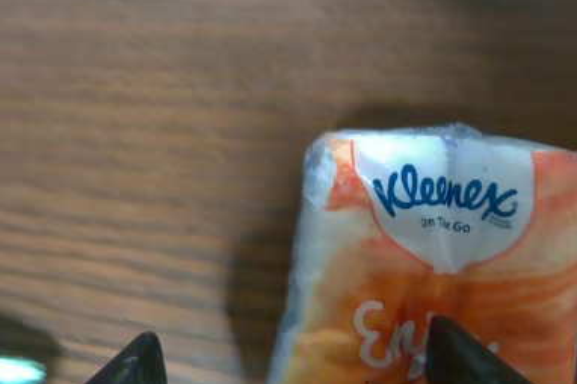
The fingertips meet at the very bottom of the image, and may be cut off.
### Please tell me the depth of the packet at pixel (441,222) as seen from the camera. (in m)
The camera is 0.090 meters from the packet at pixel (441,222).

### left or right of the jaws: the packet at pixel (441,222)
Right, that's it.

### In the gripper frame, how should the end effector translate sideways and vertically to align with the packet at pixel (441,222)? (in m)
The sideways and vertical offset from the gripper's axis to the packet at pixel (441,222) is 0.029 meters right and 0.028 meters up.

